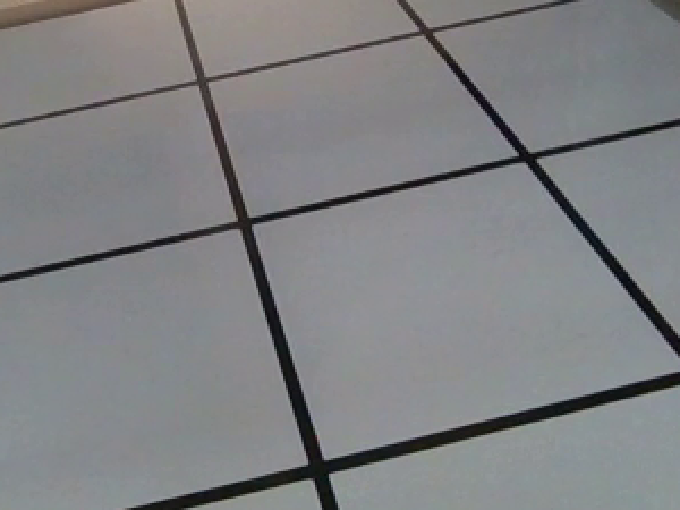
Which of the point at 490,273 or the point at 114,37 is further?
the point at 114,37

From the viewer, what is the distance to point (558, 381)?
0.804 feet

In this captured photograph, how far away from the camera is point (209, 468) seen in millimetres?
231

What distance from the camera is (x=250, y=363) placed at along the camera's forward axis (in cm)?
25.7

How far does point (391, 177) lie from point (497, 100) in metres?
0.061

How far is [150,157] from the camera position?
0.337 meters

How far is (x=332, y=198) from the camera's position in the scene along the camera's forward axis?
310 millimetres

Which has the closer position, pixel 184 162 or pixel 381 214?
pixel 381 214

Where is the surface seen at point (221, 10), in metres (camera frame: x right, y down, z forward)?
(-0.059, -0.121, 0.430)

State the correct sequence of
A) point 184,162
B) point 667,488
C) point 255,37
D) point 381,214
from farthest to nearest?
point 255,37 → point 184,162 → point 381,214 → point 667,488

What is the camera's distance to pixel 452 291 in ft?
0.894

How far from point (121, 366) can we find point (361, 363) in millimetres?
69

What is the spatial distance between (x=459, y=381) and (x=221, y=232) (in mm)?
98

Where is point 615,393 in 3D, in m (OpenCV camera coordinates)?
(0.069, 0.034, 0.242)

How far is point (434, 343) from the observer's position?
0.258m

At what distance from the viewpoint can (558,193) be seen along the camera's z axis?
303mm

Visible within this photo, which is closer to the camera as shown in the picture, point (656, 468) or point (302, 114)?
point (656, 468)

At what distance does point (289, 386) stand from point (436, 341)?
0.142 feet

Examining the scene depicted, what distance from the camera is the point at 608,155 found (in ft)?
1.039

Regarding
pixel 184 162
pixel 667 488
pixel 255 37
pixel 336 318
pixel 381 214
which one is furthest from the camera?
pixel 255 37

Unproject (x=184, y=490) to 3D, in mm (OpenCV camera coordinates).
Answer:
(-39, 58, 226)

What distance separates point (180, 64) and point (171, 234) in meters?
0.120

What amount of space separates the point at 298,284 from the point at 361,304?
0.022 m
